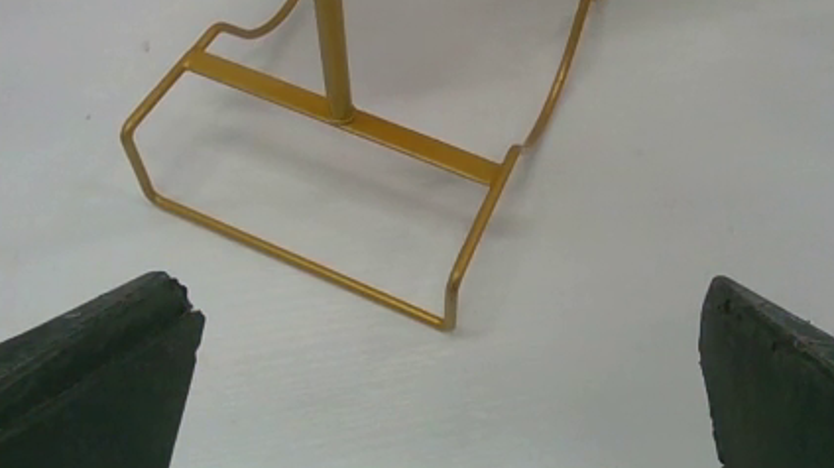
- What's the camera's distance to the gold rack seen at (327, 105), in meters?
= 0.353
- Which way is the gold rack from the fingertips, left or right, and how far, in meters?
= 0.056 to the left
